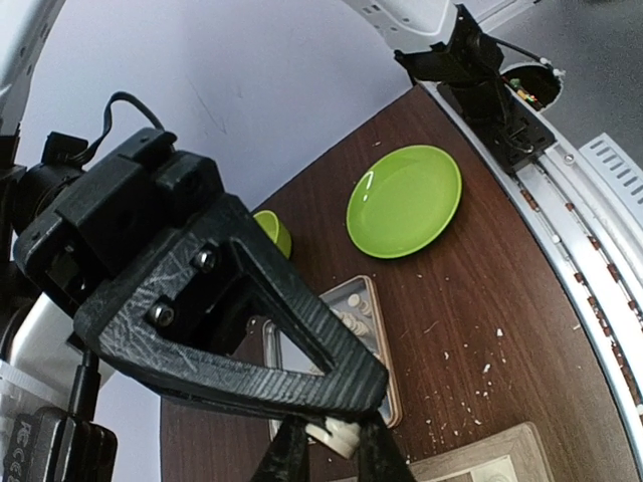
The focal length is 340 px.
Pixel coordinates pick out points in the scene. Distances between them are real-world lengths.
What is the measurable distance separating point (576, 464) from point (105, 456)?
29.2cm

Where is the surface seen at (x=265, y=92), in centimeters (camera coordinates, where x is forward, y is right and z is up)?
(51.8, -10.8, 26.5)

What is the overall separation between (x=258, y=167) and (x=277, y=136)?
79 mm

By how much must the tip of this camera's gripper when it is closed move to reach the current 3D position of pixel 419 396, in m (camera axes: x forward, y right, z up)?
(0.194, 0.082, -0.082)

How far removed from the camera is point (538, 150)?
0.292 metres

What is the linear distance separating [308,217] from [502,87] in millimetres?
322

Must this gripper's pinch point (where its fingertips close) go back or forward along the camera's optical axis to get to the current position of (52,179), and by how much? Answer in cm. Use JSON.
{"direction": "forward", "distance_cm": 2.6}

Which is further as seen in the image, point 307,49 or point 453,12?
point 307,49

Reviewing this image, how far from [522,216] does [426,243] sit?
0.338ft

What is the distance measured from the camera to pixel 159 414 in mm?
594

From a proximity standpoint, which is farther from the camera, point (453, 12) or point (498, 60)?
point (498, 60)

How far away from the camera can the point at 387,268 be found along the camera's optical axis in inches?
14.75

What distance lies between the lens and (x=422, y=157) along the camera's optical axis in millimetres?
389

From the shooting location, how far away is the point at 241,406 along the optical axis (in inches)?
3.33

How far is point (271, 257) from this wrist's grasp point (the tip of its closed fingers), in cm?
5.5

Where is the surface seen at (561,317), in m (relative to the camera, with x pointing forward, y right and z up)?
(0.233, 0.192, -0.056)

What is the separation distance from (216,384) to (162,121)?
22.75 inches

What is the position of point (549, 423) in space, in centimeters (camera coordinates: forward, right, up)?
(20.4, 17.2, -13.5)

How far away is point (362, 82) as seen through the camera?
1.731 ft

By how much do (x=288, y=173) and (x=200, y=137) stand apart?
0.187m

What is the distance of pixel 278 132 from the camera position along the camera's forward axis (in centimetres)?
58.1

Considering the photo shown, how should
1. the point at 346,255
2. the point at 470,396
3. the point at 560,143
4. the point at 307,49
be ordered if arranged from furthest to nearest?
the point at 307,49
the point at 346,255
the point at 560,143
the point at 470,396

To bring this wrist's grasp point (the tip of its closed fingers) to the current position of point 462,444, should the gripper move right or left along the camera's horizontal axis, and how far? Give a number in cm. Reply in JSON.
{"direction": "right", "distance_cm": 11.1}

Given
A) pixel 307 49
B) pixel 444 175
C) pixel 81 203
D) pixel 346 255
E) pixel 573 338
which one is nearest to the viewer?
pixel 81 203

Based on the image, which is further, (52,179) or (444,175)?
(444,175)

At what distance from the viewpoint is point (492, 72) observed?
0.903 ft

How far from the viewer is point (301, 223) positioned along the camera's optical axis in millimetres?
511
